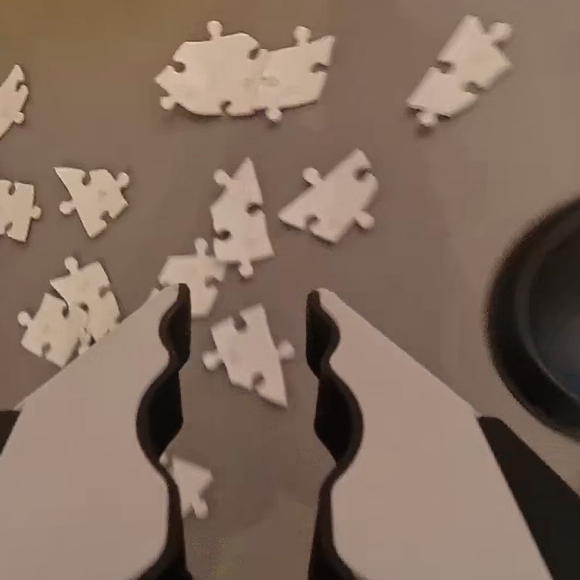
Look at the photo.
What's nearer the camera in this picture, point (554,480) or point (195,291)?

point (554,480)

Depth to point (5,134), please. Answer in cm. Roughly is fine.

31

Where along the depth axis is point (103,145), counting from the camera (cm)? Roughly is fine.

29

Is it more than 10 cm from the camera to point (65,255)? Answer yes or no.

yes

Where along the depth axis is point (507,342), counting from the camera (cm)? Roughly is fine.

21

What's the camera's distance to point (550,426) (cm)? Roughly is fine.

20

